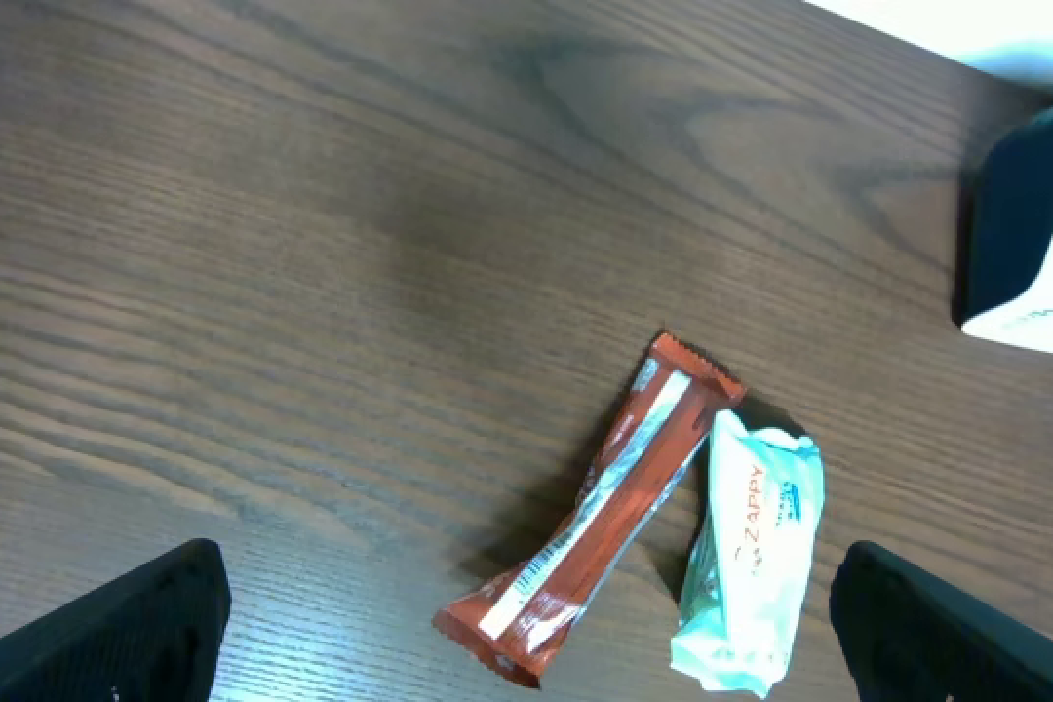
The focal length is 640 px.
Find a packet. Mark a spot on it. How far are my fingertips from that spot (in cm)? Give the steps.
Where the fingertips would meet: pixel (522, 576), depth: about 9.5 cm
Packet: pixel (509, 623), depth: about 25.3 cm
Forward = object depth - fingertip depth = 25.3 - 9.5 = 15.8 cm
Right of the fingertips: about -0.7 cm
Down from the fingertips: about 7.5 cm
Distance = sqrt(forward^2 + right^2 + down^2) = sqrt(15.8^2 + (-0.7)^2 + 7.5^2) = 17.5 cm
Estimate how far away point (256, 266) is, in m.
0.290
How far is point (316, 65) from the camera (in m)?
0.308
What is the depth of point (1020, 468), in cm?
35.2
